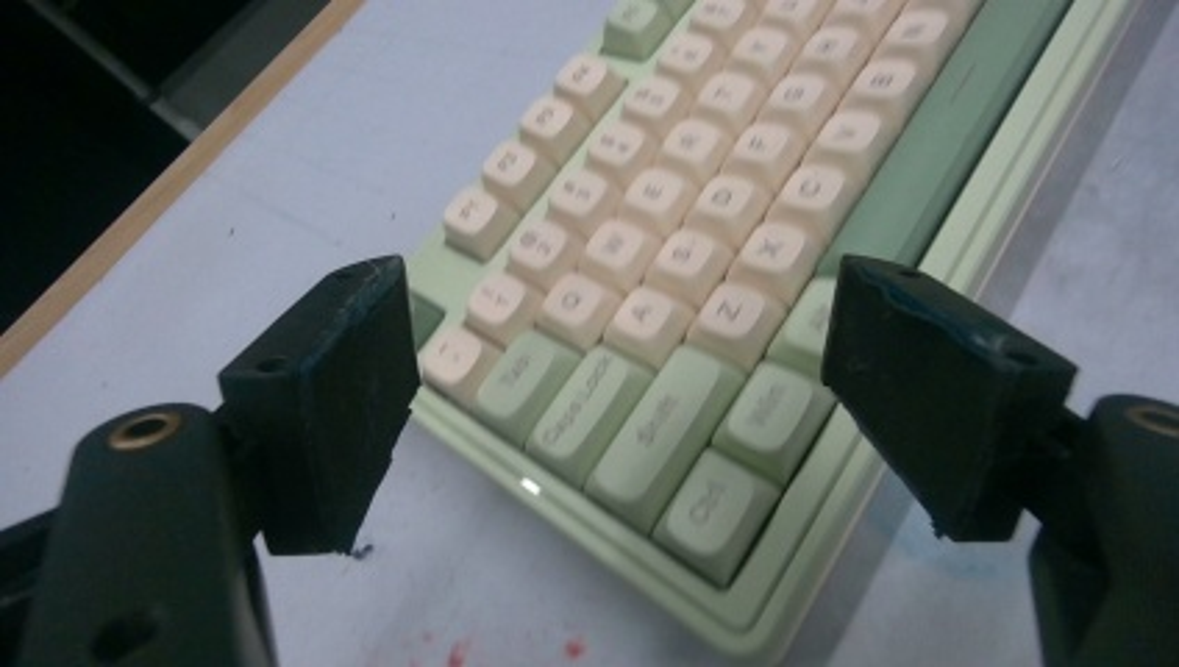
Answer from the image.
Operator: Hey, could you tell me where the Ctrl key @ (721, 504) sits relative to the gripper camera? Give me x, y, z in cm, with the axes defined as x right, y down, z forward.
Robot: (2.6, 3.3, 11.8)
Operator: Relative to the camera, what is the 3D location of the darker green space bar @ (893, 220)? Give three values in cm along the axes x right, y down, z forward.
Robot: (6.8, -2.6, 13.5)
